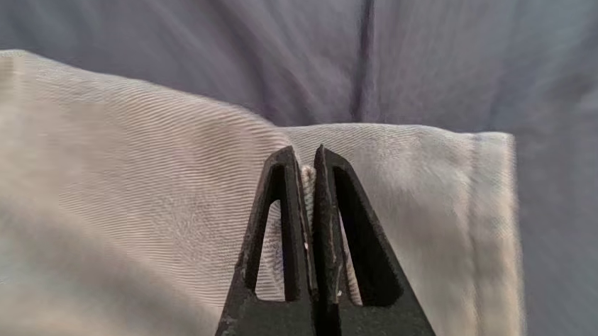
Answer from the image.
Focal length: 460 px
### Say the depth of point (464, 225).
7.7 inches.

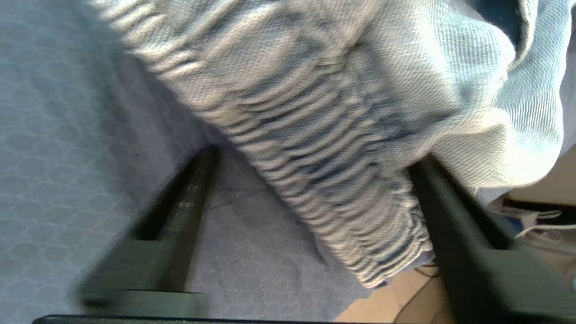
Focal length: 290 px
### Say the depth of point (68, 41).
4.5 inches.

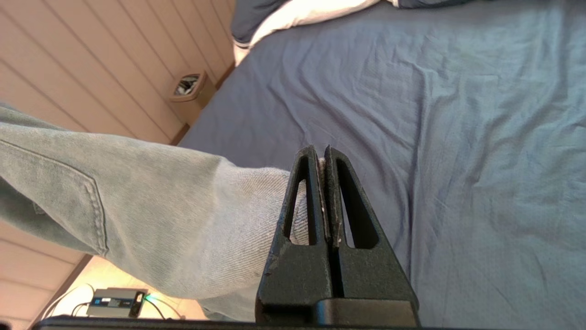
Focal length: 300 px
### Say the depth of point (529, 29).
29.4 inches.

